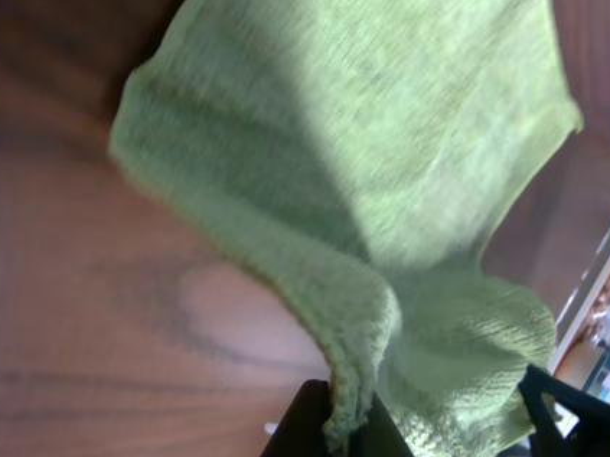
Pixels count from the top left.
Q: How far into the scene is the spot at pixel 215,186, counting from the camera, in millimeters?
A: 155mm
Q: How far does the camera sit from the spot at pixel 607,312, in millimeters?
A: 1206mm
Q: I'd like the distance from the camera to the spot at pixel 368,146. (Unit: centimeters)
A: 20.0cm
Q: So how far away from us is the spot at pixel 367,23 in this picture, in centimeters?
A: 17.0cm
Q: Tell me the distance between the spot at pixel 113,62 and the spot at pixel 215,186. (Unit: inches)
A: 1.9in
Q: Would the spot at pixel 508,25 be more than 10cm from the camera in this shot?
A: Yes
